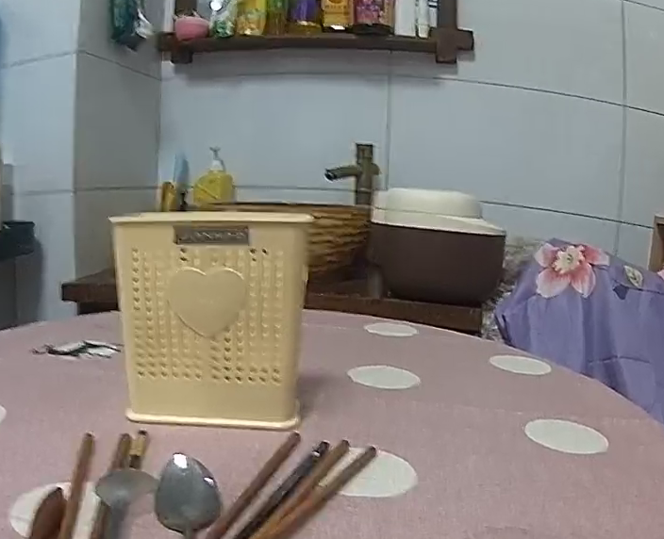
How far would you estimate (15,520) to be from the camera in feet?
0.860

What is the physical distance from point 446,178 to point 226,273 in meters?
1.082

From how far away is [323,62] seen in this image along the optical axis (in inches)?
54.92

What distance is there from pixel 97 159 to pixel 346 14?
656 millimetres

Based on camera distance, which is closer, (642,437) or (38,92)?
(642,437)

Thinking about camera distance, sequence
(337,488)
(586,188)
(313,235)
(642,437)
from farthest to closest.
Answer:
(586,188), (313,235), (642,437), (337,488)

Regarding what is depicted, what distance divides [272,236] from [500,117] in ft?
3.682

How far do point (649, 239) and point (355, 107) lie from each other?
807 mm

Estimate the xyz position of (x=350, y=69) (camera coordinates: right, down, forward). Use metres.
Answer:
(0.052, -0.503, 1.390)

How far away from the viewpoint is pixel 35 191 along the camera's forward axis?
110.7cm

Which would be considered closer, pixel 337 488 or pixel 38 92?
pixel 337 488

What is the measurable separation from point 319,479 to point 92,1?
3.793 feet

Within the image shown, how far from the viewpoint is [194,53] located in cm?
142.9

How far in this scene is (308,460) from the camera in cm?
35.3

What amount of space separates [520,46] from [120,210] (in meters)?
1.042

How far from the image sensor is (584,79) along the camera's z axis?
131.1 centimetres

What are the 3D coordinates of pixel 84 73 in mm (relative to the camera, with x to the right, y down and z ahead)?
(-500, -435, 1095)

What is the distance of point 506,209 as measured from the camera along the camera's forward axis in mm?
1381

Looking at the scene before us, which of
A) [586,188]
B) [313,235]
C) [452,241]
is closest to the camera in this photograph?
[452,241]

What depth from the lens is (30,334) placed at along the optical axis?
65.5 centimetres

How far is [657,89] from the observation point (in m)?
1.282

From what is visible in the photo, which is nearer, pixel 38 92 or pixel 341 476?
pixel 341 476

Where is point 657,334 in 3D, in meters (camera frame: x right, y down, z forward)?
(0.565, 0.086, 0.889)
